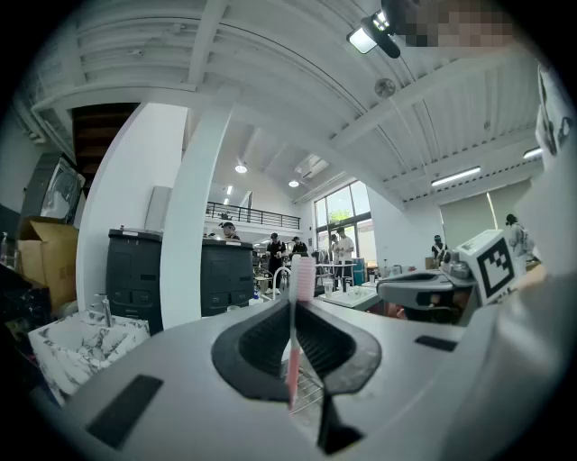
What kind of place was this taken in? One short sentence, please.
It is a large, bright indoor workspace with a high white ceiling and tall windows.
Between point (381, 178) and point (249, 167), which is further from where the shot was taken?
point (249, 167)
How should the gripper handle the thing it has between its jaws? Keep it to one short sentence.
Hold it gently but firmly by the handle, keeping the bristles from touching anything dirty.
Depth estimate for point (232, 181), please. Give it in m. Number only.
5.78
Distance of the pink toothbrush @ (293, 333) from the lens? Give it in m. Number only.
0.10
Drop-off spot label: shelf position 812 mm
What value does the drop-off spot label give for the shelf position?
812 mm
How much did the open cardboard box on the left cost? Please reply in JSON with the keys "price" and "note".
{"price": null, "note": "The photo doesn't show what the cardboard box cost, so I can't tell."}
